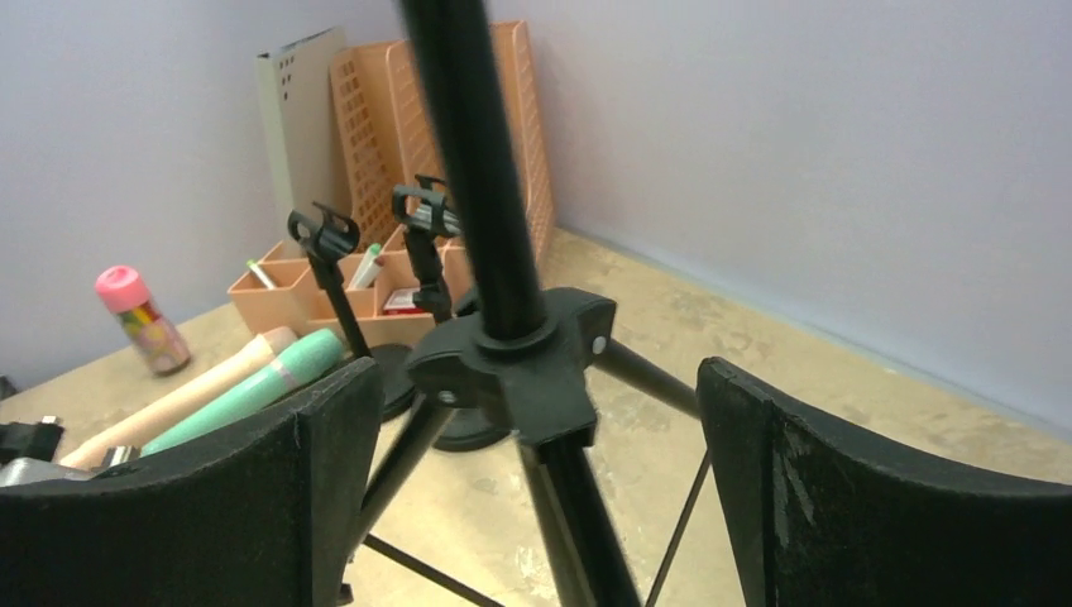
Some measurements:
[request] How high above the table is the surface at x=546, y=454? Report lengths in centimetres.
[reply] Its height is 24.8 cm.
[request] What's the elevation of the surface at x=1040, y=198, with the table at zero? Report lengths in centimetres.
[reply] Its height is 15.8 cm.
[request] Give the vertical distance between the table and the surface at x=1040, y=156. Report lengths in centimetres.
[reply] Its height is 18.6 cm.
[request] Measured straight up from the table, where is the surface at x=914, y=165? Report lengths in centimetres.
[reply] Its height is 16.6 cm.
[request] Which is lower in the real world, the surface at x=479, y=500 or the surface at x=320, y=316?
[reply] It's the surface at x=479, y=500.
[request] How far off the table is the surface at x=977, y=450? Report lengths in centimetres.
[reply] It's 0.0 cm up.
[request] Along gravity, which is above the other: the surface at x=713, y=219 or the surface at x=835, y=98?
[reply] The surface at x=835, y=98 is higher.
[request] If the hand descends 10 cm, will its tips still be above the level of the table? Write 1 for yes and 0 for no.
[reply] 1
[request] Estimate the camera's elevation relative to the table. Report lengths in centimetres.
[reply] The camera is at 35.6 cm.
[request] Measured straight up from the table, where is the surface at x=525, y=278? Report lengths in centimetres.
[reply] Its height is 27.9 cm.
